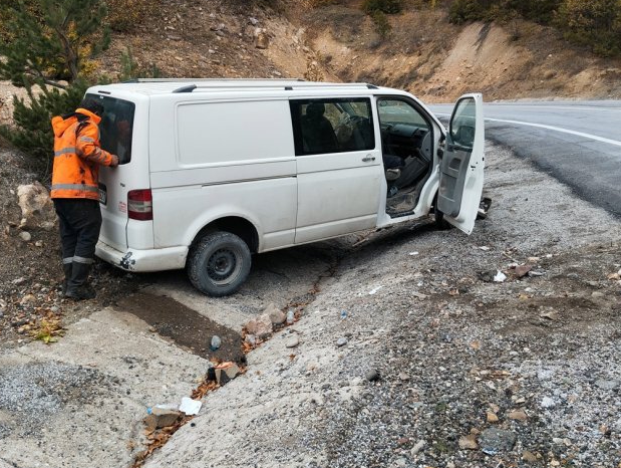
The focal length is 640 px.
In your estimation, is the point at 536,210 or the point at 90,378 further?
the point at 536,210

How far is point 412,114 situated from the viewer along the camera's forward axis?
25.2 ft

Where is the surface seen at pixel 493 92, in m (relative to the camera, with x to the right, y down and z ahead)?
(8.18, -6.32, 28.38)

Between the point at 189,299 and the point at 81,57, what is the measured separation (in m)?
5.24

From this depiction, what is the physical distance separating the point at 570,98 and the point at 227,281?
21.4m

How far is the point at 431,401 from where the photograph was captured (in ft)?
13.1

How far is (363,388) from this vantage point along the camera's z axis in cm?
421

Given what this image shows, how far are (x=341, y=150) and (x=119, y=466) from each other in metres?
3.92

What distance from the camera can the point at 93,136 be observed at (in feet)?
18.8

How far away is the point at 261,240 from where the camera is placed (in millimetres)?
6487

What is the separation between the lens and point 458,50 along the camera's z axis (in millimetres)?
31476

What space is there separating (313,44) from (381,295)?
30.7 metres

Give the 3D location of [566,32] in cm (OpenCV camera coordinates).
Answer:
(1097, -863, 2711)

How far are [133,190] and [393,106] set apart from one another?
341 centimetres

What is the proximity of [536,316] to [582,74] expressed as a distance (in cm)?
2343

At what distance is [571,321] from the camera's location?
15.5ft

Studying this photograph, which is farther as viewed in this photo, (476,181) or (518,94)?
(518,94)

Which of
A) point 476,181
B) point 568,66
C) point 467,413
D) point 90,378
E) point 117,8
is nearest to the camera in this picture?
point 467,413

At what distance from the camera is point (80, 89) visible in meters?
7.91

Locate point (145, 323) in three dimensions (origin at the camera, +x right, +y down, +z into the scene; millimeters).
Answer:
(-1499, 817, 5816)

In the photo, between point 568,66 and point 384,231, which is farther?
point 568,66

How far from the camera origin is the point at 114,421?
450cm

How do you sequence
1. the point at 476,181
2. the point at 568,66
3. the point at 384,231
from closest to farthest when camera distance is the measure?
the point at 476,181, the point at 384,231, the point at 568,66
